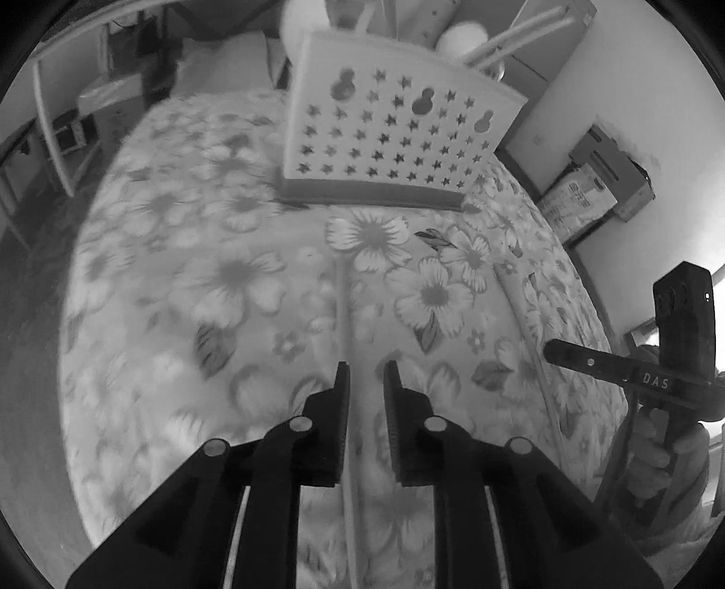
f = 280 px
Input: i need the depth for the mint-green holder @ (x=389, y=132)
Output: 17 centimetres
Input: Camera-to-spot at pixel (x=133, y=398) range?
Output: 10 centimetres
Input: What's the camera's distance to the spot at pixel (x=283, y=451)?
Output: 7 centimetres
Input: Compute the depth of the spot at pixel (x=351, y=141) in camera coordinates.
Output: 18 centimetres
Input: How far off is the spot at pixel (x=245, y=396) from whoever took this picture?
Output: 12 centimetres
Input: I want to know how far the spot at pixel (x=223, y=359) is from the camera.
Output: 13 centimetres
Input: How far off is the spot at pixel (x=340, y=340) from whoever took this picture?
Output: 16 centimetres
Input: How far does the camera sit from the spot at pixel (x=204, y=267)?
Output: 15 centimetres
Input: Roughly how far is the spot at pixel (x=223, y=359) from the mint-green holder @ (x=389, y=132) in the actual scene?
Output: 18 centimetres
